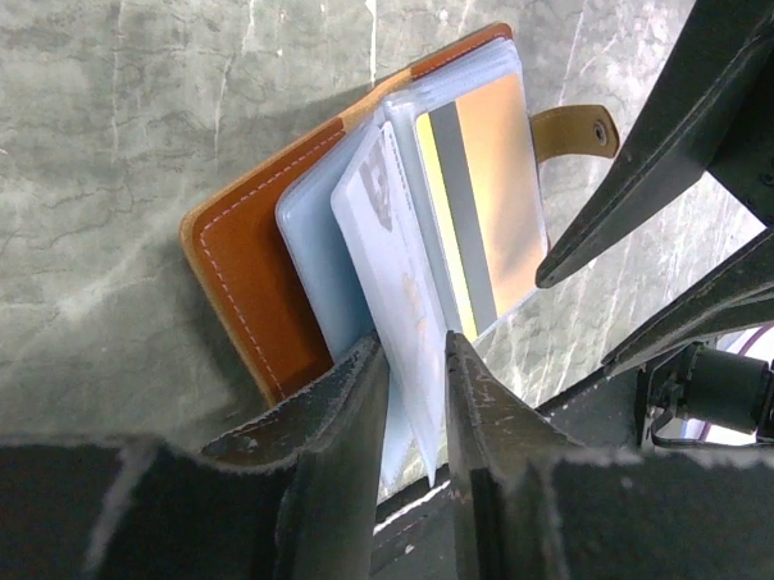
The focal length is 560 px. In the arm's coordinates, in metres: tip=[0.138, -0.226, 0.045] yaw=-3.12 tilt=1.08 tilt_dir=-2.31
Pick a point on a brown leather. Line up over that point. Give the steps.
Brown leather: pixel (574, 131)
Going straight down, the gripper lands at: (414, 340)
Error right in the image ~ 0.103 m
Error up in the image ~ 0.060 m
Image right, in the arm's axes = (cos(yaw), sin(yaw)) = (cos(-3.12), sin(-3.12)) = (-1.000, -0.022)
Image up, in the arm's axes = (-sin(yaw), cos(yaw)) = (0.022, -1.000)
Move = error right * image right + error up * image up = 0.103 * (-1.000, -0.022) + 0.060 * (0.022, -1.000) = (-0.102, -0.062) m
Target = tip + move = (0.138, -0.226) + (-0.102, -0.062) = (0.036, -0.288) m
Length of the move = sqrt((-0.102)**2 + (-0.062)**2) = 0.119 m
Lined up to begin with (within 0.02 m)? 0.119 >= 0.02, so no
